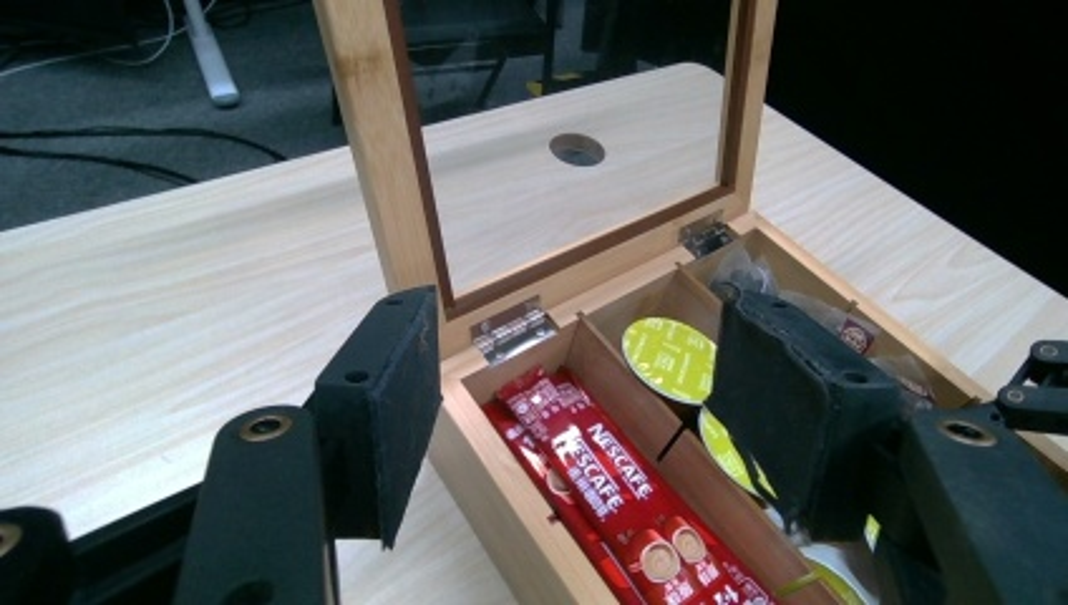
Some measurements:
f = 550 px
- With a gradient filter shading the lower part of the frame, which of the hinge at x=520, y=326 or the lid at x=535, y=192 receives heavier shading?
= the hinge
- Which is nearer to bumping into the bottom border of the picture: the lid or the hinge?
= the hinge
